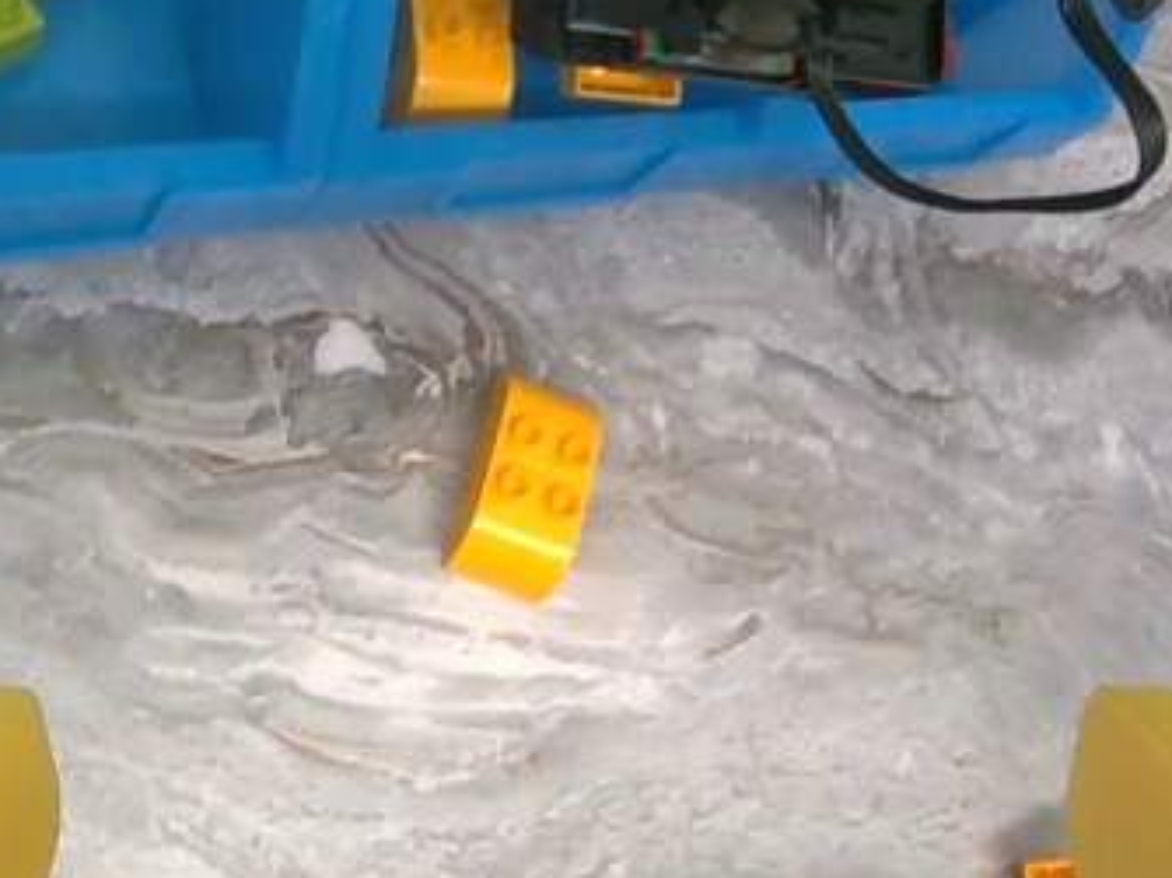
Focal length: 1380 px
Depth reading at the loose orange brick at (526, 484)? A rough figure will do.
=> 390 mm
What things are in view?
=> There are orange toy bricks, a blue divided tray, a dark device with a black cable, part of a lime-green object, and yellow gripper fingers.
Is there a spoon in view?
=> No, there isn't.
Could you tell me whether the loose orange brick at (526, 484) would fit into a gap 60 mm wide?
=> yes
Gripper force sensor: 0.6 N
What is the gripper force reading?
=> 0.6 N
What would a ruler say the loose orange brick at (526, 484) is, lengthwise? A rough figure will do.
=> 60 mm
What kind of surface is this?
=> It's a grey and white surface with a marbled, stone-like pattern.
